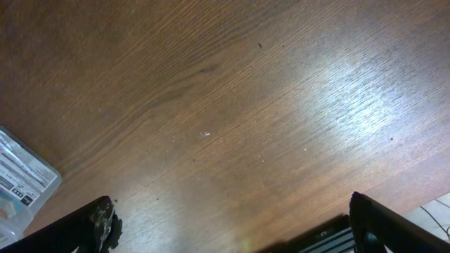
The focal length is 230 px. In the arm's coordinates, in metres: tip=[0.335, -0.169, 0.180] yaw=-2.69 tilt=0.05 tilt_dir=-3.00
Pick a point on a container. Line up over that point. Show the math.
Container: at (30, 178)
Where the gripper would land: (216, 86)
Offset right in the image ≈ -0.220 m
Offset up in the image ≈ -0.099 m
Image right, in the arm's axes = (cos(yaw), sin(yaw)) = (cos(-2.69), sin(-2.69)) = (-0.900, -0.436)
Image up, in the arm's axes = (-sin(yaw), cos(yaw)) = (0.436, -0.900)
Move = offset right · image right + offset up · image up = -0.220 · (-0.900, -0.436) + (-0.099) · (0.436, -0.900) = (0.155, 0.185) m
New position = tip + move = (0.335, -0.169) + (0.155, 0.185) = (0.490, 0.016) m
Length of the move = √(0.155² + 0.185²) = 0.241 m
Lined up before moving (within 0.02 m)? 0.241 ≥ 0.02, so no
